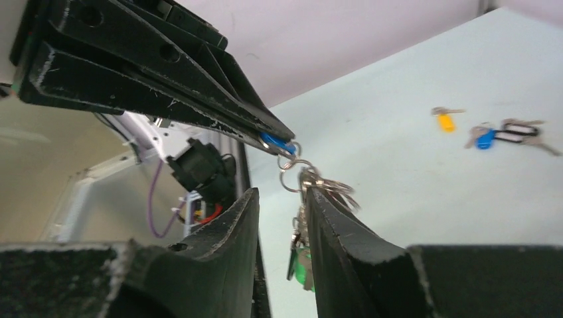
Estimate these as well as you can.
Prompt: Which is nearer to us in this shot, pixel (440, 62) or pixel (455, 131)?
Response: Pixel (455, 131).

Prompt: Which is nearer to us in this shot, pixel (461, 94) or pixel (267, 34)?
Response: Pixel (461, 94).

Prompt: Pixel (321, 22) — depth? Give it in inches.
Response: Around 27.8 inches.

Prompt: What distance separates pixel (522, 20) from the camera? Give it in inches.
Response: Around 24.7 inches.

